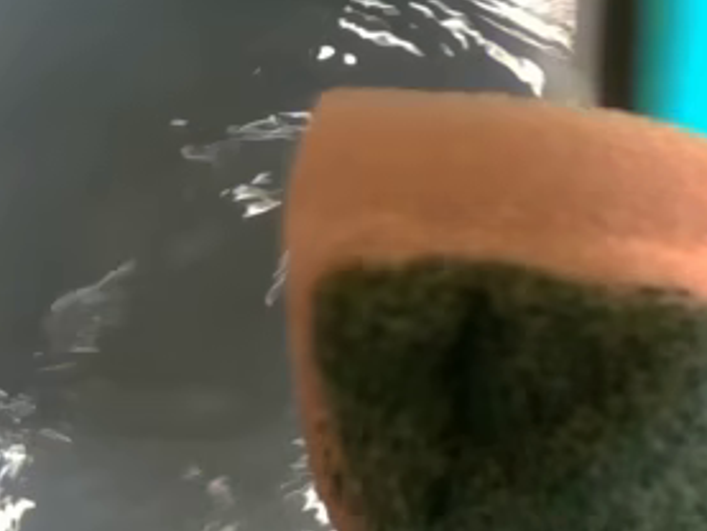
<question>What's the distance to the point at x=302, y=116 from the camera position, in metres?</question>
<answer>0.182</answer>
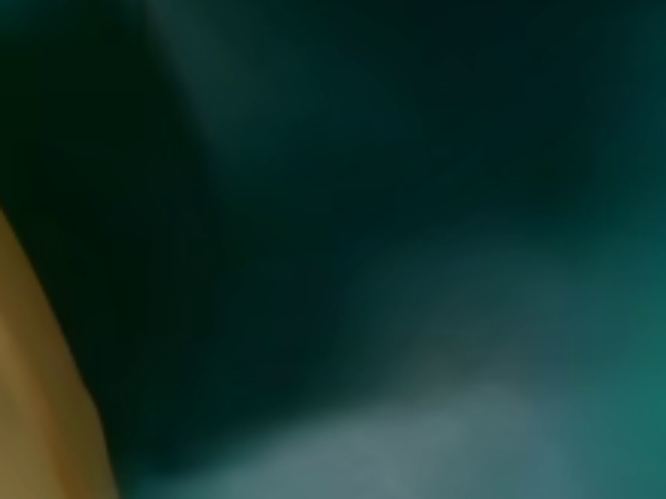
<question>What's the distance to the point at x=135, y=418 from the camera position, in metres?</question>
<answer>0.107</answer>
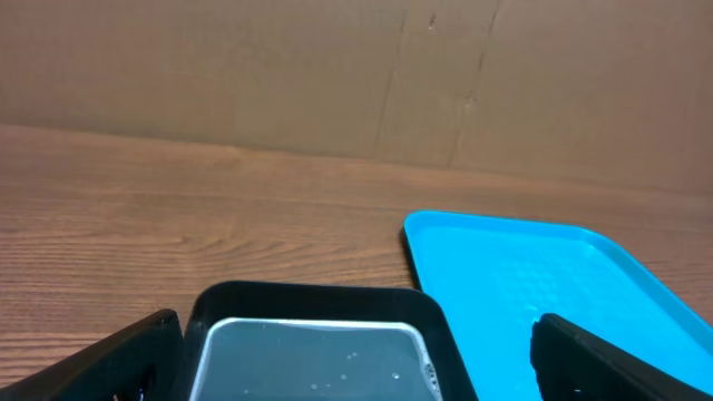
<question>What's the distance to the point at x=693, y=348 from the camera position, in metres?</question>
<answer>0.356</answer>
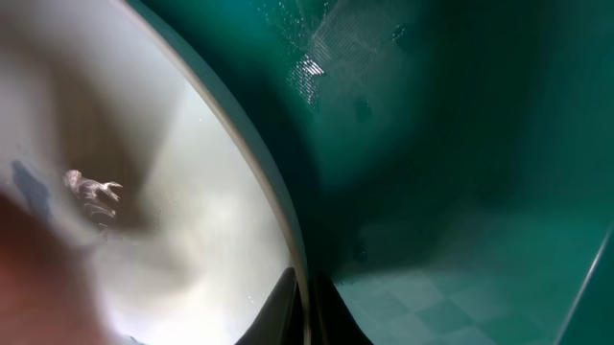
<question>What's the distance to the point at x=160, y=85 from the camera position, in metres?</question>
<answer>0.086</answer>
